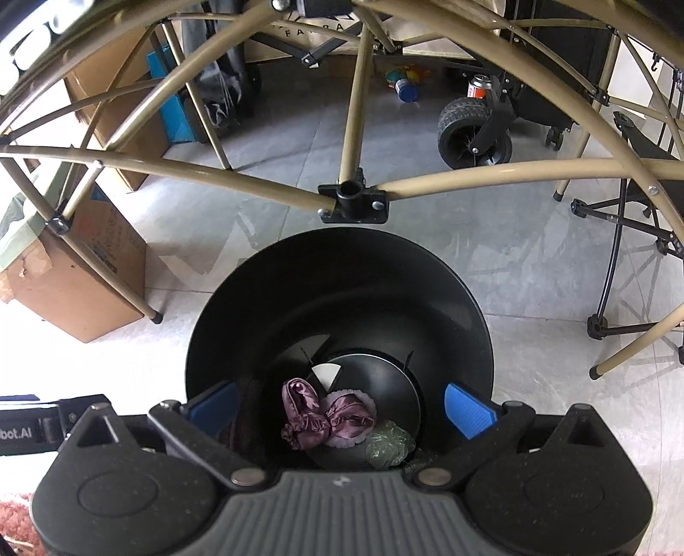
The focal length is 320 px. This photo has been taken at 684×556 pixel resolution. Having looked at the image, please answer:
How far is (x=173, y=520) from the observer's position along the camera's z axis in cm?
3.9

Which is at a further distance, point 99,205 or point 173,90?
point 99,205

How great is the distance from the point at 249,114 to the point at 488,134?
1.832 ft

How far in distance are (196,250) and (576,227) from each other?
0.86 meters

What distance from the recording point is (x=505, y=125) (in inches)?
19.67

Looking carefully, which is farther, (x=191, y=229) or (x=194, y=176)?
(x=191, y=229)

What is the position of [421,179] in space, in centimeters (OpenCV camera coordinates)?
(5.2, -8.7, 19.9)

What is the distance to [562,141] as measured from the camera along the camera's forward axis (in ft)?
2.19

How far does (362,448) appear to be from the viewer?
1.354 ft

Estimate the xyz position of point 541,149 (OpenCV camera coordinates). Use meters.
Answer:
(0.566, -0.457, 0.700)

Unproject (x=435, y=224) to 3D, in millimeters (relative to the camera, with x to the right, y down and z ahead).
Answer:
(181, -166, 599)

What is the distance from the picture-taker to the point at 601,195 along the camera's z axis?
610 millimetres

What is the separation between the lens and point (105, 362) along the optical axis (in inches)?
21.01

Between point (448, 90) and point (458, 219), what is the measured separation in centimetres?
64.1

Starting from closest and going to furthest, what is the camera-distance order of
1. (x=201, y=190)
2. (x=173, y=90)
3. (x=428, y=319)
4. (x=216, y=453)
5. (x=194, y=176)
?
1. (x=216, y=453)
2. (x=173, y=90)
3. (x=194, y=176)
4. (x=428, y=319)
5. (x=201, y=190)

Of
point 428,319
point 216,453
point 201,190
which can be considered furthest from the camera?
point 201,190

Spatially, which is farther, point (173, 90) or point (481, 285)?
point (481, 285)

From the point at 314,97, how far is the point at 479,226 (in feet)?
2.39

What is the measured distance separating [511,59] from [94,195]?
69.2cm

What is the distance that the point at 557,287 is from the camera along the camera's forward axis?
51.3cm

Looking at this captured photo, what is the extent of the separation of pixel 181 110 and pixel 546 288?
108.1 centimetres

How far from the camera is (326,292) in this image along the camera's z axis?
0.32m

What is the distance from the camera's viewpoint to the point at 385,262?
276 mm
